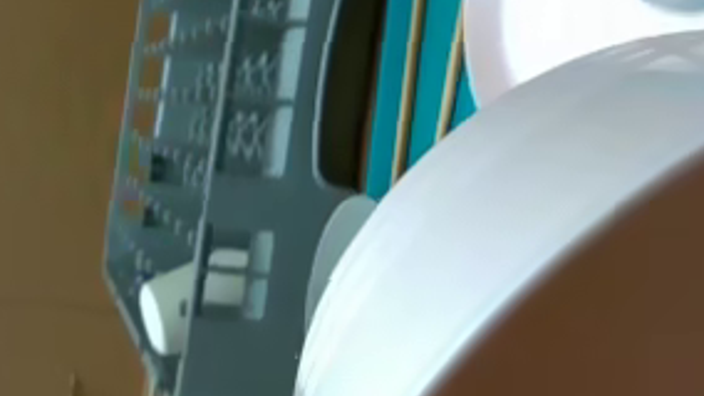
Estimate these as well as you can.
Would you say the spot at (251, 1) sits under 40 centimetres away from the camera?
No
